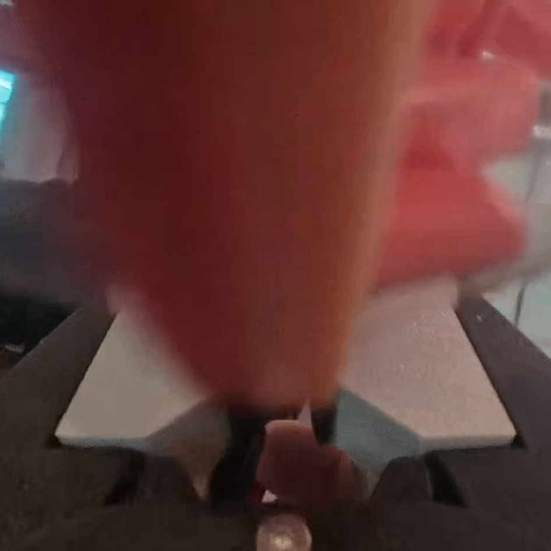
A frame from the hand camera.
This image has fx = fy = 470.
Could you estimate how far pixel (501, 483) is from the camera? Answer: 62 mm.
Please report the distance between the lens and pixel (523, 539). Answer: 53 mm.
How far is pixel (31, 203) to pixel (115, 198)? Answer: 32 mm.
Pixel (414, 457) — depth? Answer: 66 mm.
What distance separates pixel (31, 203) from the camera? Answer: 78 mm.
Camera-to-pixel (537, 379) range? Answer: 73 mm.
Is pixel (115, 198) nearer than 70 mm to the camera or not? Answer: Yes.
Distance of pixel (56, 17) from the lens? Answer: 42 mm.
